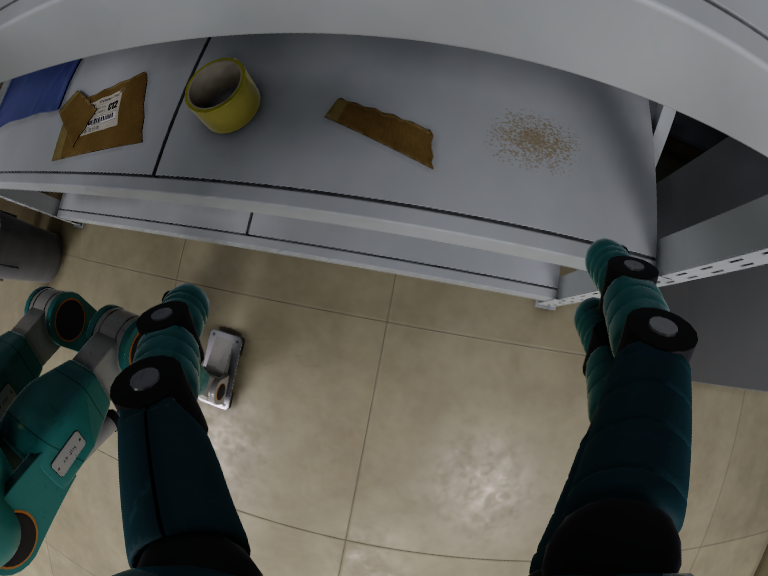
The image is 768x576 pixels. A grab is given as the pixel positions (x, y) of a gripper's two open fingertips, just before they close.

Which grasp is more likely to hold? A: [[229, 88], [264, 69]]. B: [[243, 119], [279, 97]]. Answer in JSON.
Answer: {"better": "A", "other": "finger_hits_object"}

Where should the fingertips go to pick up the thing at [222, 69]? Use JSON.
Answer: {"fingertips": [[231, 89], [270, 87]]}

